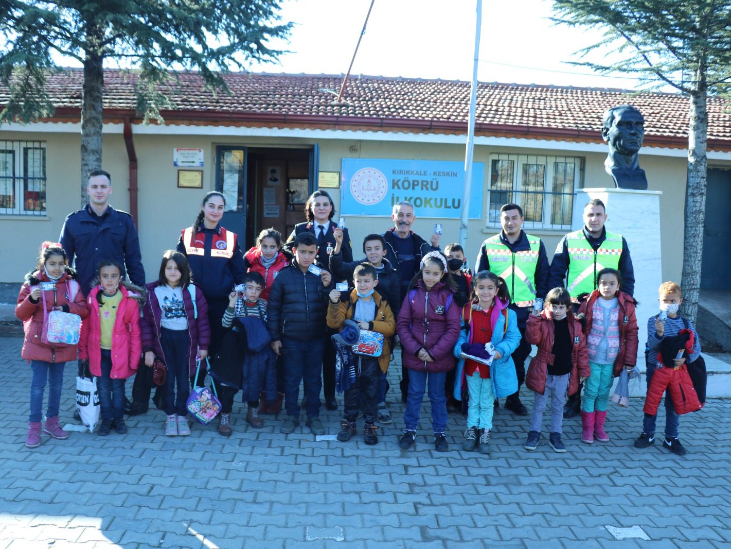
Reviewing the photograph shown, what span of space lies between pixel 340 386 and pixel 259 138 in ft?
18.6

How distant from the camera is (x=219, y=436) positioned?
4.75 metres

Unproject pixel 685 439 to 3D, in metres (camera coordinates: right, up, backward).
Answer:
(2.68, -1.38, -5.18)

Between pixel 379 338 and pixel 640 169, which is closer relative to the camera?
pixel 379 338

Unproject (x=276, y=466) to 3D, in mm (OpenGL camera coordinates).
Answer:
(-621, -1335, -4246)

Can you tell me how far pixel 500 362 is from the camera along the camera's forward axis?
4694 millimetres

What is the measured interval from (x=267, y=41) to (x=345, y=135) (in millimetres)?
2057

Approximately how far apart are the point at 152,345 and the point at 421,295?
7.01 feet

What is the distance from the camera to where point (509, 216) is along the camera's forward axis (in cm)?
526

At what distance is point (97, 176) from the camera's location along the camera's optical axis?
476 centimetres

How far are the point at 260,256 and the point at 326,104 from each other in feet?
17.5

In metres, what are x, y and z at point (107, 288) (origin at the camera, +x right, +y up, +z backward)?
(-1.97, -0.10, -4.64)

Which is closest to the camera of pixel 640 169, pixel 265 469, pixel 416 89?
pixel 265 469

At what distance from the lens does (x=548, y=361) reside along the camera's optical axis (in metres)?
4.76

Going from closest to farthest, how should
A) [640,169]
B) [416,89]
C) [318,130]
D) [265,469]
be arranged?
[265,469] → [640,169] → [318,130] → [416,89]

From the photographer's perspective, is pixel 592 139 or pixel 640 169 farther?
pixel 592 139

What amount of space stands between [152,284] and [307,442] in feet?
5.77

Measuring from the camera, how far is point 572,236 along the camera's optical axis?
549cm

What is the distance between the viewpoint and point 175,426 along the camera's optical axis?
187 inches

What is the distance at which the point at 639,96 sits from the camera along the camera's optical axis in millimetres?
13297

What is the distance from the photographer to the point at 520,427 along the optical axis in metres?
5.22

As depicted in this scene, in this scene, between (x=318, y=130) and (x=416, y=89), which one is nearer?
(x=318, y=130)

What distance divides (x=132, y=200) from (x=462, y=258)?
5976 mm
